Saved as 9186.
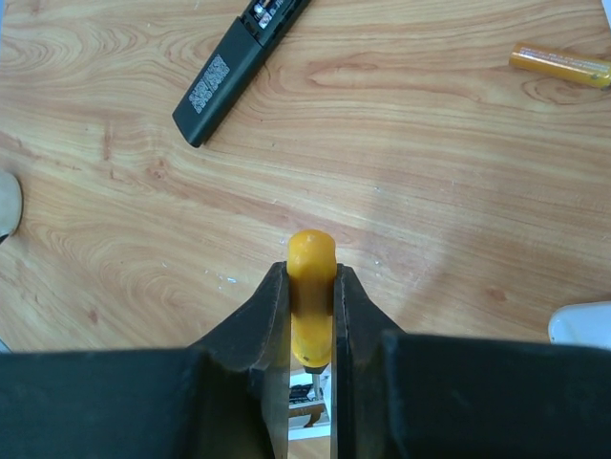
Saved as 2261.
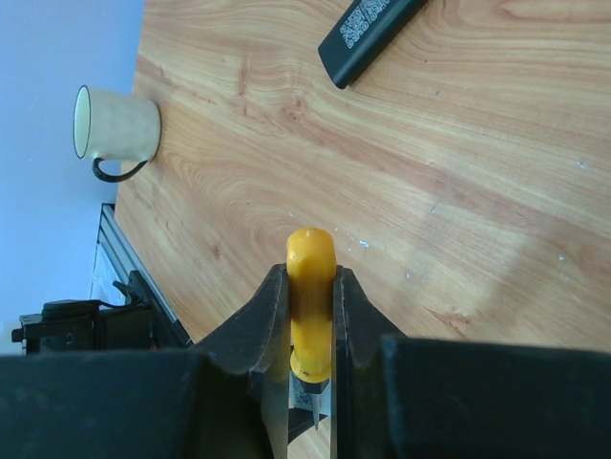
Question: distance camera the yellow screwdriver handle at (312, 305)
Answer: The depth is 13.4 centimeters.

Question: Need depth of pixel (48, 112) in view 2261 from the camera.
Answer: Estimated at 62.0 centimeters.

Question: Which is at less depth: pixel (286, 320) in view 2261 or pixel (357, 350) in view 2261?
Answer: Looks like pixel (357, 350) in view 2261.

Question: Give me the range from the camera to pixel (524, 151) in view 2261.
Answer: Roughly 18.9 centimeters from the viewpoint.

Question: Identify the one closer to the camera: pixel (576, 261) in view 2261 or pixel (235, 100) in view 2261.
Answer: Looks like pixel (576, 261) in view 2261.

